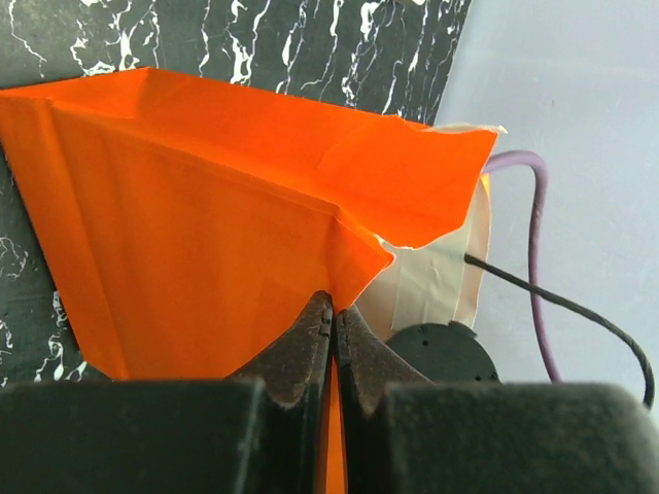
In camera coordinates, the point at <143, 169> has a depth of 20 centimeters.
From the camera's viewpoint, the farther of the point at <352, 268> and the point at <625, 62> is the point at <625, 62>.
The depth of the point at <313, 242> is 16 centimeters.
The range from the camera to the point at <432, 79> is 66 centimeters.
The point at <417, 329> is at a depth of 20 centimeters.
